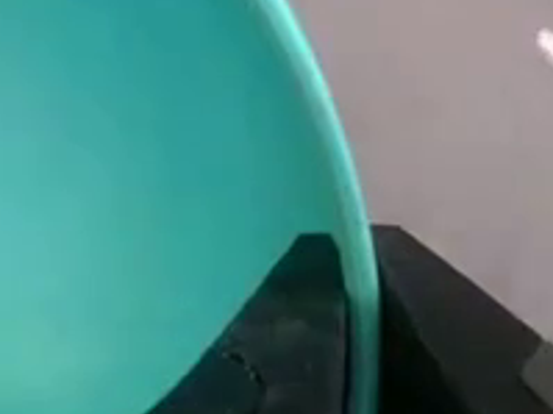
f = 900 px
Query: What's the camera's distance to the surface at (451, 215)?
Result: 145.8 centimetres.
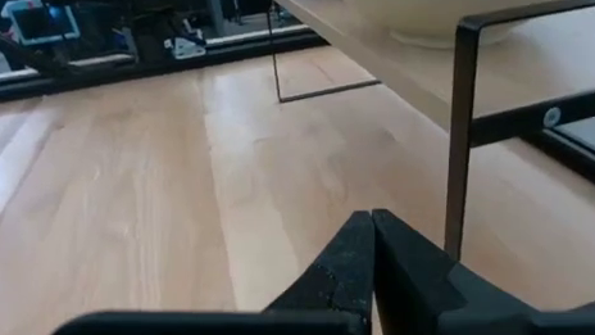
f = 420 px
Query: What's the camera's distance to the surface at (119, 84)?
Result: 70.0 centimetres.
